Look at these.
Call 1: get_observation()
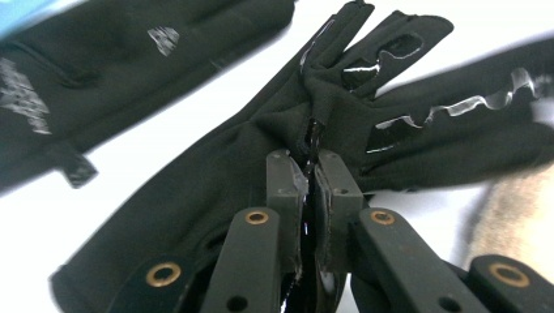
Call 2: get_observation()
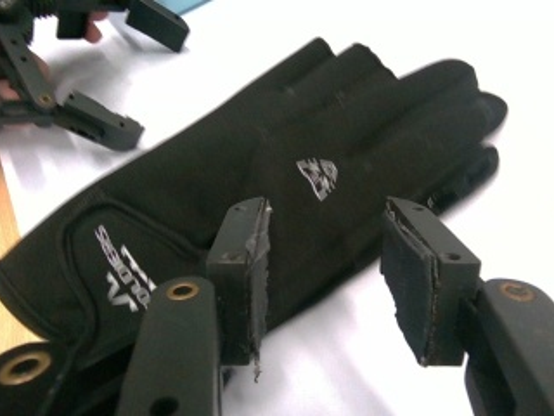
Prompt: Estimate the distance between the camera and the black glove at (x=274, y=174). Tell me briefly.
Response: Estimated at 17.6 cm.

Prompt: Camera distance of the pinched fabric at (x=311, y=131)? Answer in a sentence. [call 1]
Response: That's 10.7 cm.

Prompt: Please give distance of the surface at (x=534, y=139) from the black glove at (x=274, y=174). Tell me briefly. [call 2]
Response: Around 12.6 cm, point to point.

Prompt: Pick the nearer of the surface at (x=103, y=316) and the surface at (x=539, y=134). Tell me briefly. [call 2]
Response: Looks like the surface at (x=103, y=316).

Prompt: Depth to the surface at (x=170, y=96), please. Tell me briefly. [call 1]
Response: Depth: 15.5 cm.

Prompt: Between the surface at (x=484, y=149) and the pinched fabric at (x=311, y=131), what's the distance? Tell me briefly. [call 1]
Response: Approximately 6.4 cm.

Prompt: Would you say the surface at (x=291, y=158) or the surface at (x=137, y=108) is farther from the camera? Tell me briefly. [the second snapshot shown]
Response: The surface at (x=137, y=108), by depth.

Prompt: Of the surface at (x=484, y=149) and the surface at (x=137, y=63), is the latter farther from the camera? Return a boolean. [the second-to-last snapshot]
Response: true

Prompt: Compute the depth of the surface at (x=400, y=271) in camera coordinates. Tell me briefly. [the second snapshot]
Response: 8.7 cm.

